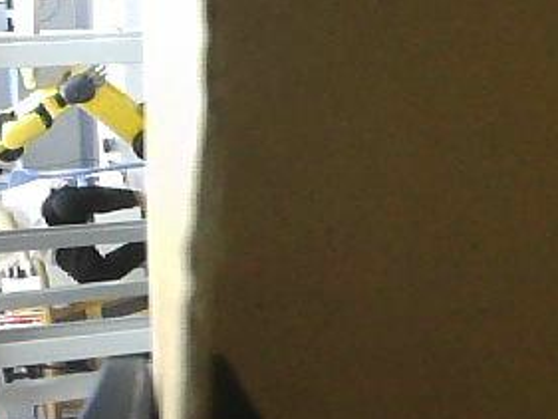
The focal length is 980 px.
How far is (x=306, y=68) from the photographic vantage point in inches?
3.79

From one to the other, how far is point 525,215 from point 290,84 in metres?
0.029

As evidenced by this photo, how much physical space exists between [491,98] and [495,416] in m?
0.036

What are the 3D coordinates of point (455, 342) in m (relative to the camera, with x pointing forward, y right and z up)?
(0.110, 0.019, -0.014)

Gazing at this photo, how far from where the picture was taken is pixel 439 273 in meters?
0.107

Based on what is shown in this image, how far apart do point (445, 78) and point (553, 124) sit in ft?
0.041

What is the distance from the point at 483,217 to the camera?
106 mm

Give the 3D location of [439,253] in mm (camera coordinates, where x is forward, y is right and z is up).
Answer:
(106, 17, -5)

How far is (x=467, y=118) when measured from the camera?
10.2 centimetres

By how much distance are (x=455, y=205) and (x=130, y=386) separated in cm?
4.0

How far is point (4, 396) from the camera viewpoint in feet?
4.883

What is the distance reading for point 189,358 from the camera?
0.335 ft

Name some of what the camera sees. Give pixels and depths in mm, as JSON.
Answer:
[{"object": "box", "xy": [483, 102], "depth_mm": 102}]

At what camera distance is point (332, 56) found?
0.097 metres

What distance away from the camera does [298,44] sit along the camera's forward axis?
9.5cm
